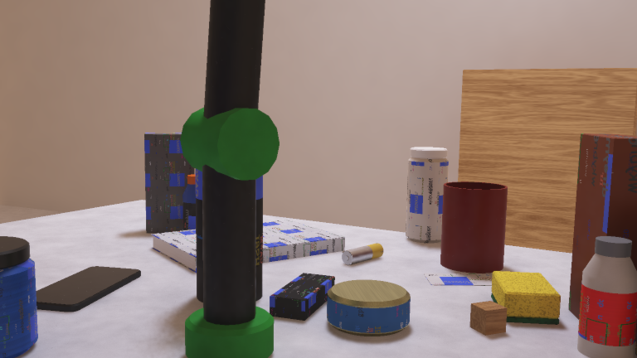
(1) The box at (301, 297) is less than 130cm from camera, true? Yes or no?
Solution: Yes.
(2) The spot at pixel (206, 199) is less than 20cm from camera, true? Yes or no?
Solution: No.
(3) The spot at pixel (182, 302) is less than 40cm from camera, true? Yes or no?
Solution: No.
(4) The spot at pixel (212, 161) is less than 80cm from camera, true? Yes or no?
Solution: Yes.
